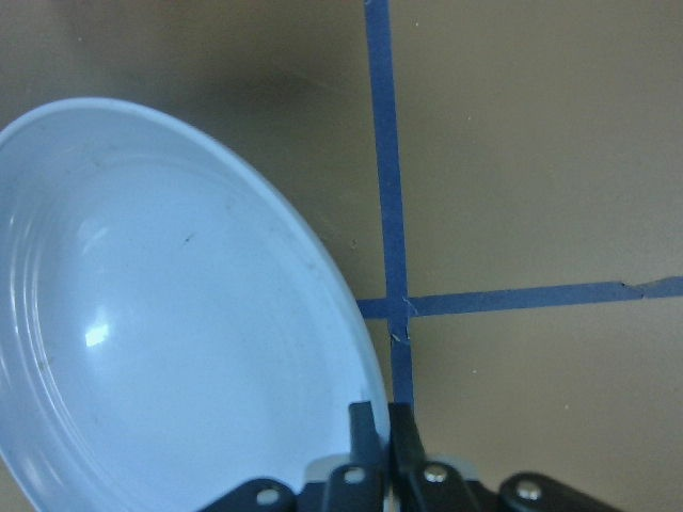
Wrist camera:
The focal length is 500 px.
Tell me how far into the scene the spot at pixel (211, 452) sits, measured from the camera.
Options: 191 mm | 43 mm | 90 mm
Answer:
191 mm
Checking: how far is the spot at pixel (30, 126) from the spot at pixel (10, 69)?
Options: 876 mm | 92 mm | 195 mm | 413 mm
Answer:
92 mm
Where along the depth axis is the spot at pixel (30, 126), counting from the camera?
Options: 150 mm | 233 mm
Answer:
150 mm
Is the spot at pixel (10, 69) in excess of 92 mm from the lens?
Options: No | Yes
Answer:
Yes
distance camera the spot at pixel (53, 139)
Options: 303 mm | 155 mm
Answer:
155 mm
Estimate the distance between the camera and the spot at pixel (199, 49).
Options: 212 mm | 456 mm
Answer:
212 mm
